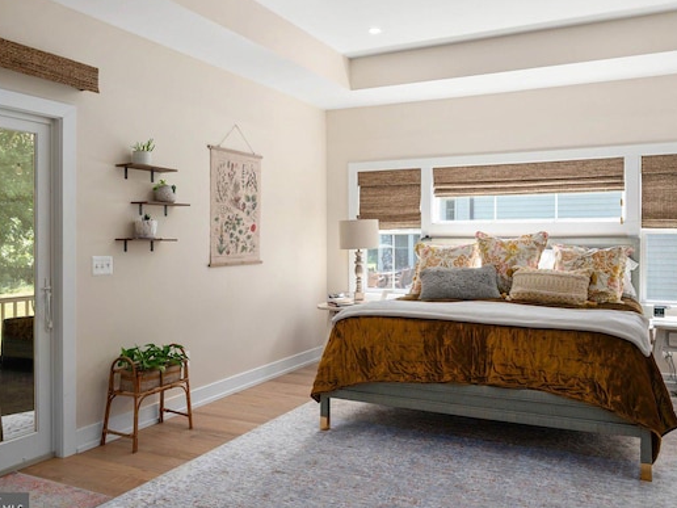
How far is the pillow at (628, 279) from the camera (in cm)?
469.5
